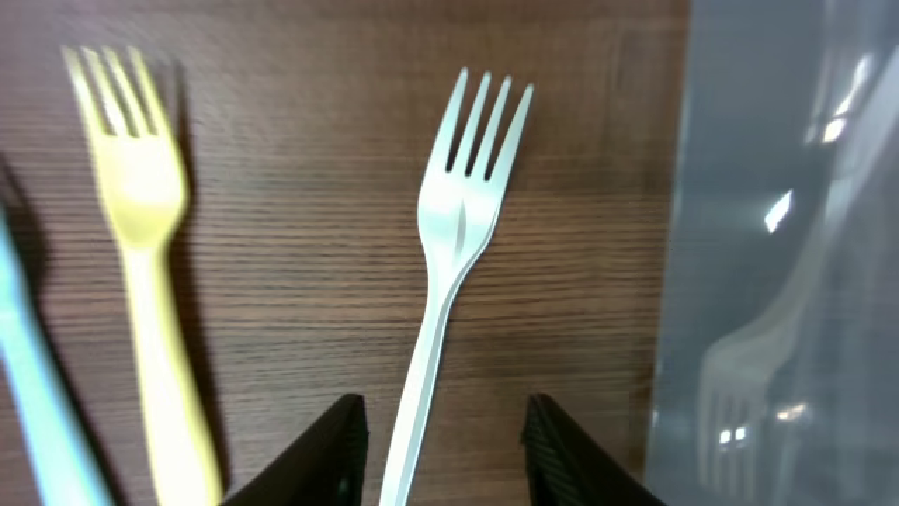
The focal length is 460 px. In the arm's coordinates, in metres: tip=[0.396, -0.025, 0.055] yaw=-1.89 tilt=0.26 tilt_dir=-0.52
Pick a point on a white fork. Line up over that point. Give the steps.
White fork: at (457, 267)
Spot straight below the gripper: (437, 314)
Error right in the image ~ 0.006 m
Error up in the image ~ 0.017 m
Image right, in the arm's axes = (cos(yaw), sin(yaw)) = (cos(-1.89), sin(-1.89)) = (-0.314, -0.949)
Image up, in the arm's axes = (-sin(yaw), cos(yaw)) = (0.949, -0.314)
Move = error right * image right + error up * image up = 0.006 * (-0.314, -0.949) + 0.017 * (0.949, -0.314) = (0.014, -0.011) m
Goal = tip + move = (0.396, -0.025) + (0.014, -0.011) = (0.410, -0.036) m
Distance to move = sqrt(0.014**2 + (-0.011)**2) = 0.018 m
Lined up before moving (within 0.02 m)? 0.018 < 0.02, so yes
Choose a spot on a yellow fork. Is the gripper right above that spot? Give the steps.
Yellow fork: at (141, 281)
Spot straight below the gripper: (437, 314)
Error right in the image ~ -0.094 m
Error up in the image ~ 0.014 m
Image right, in the arm's axes = (cos(yaw), sin(yaw)) = (cos(-1.89), sin(-1.89)) = (-0.314, -0.949)
Image up, in the arm's axes = (-sin(yaw), cos(yaw)) = (0.949, -0.314)
Move = error right * image right + error up * image up = -0.094 * (-0.314, -0.949) + 0.014 * (0.949, -0.314) = (0.043, 0.085) m
Goal = tip + move = (0.396, -0.025) + (0.043, 0.085) = (0.439, 0.060) m
Distance to move = sqrt(0.043**2 + 0.085**2) = 0.095 m
Lined up (within 0.02 m)? 0.095 >= 0.02, so no
